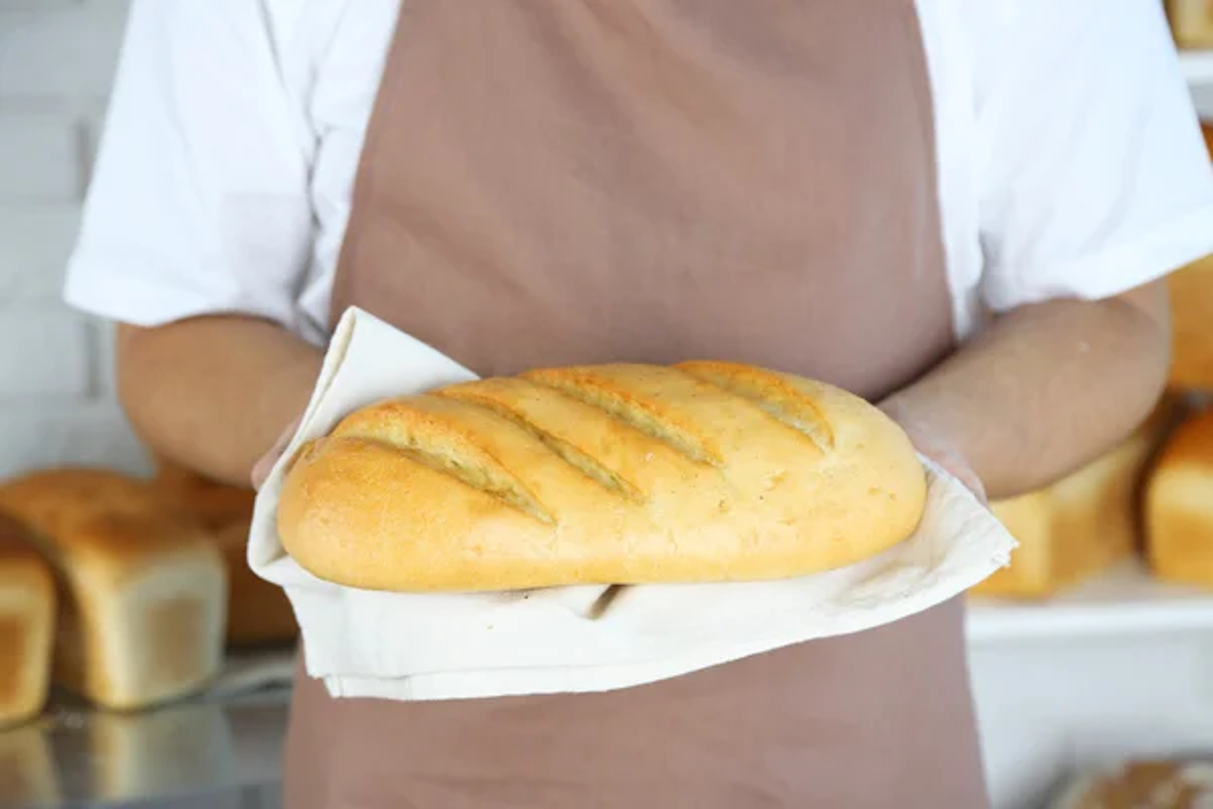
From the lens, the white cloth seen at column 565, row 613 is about 105 cm away.
